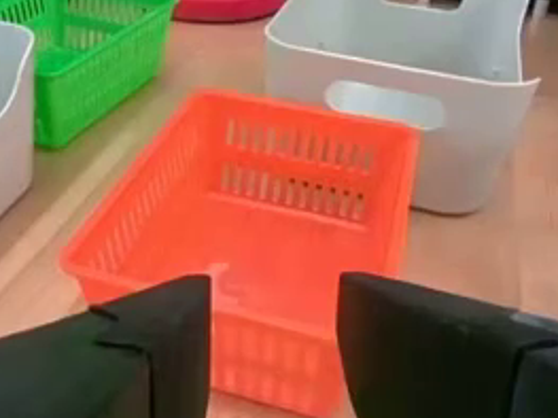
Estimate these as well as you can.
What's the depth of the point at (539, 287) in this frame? 349 mm
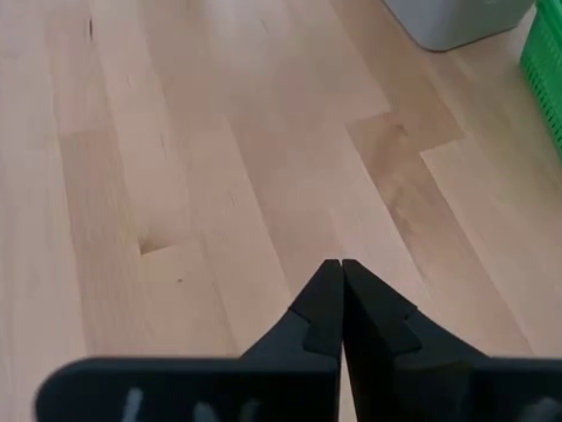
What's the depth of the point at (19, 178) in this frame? 317 mm
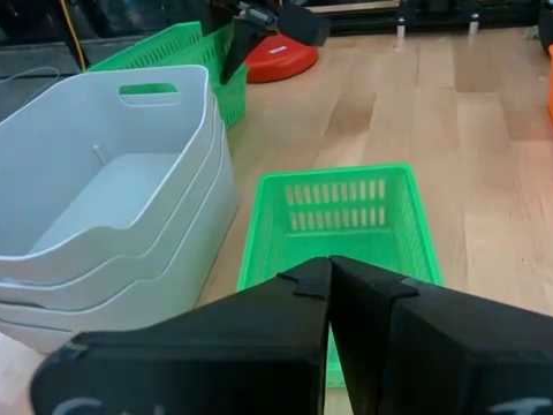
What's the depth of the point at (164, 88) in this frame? 359 mm
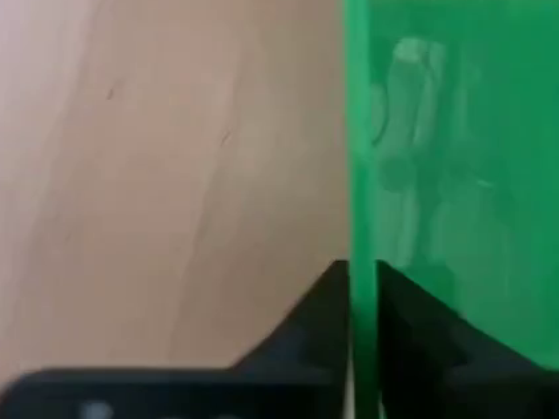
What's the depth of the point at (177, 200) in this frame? 133 mm
